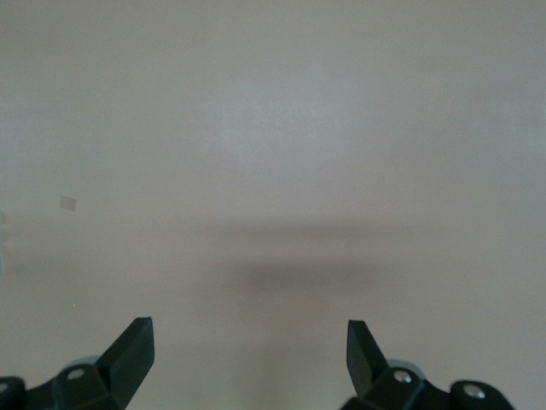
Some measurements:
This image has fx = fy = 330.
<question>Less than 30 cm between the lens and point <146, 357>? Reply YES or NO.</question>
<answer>YES</answer>
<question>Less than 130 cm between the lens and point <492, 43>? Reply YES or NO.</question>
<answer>YES</answer>
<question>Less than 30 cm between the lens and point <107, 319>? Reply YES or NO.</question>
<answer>NO</answer>
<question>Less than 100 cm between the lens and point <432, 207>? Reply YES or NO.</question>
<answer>YES</answer>
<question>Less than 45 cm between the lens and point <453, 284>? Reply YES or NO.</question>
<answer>NO</answer>
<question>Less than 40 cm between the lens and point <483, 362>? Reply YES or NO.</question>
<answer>NO</answer>
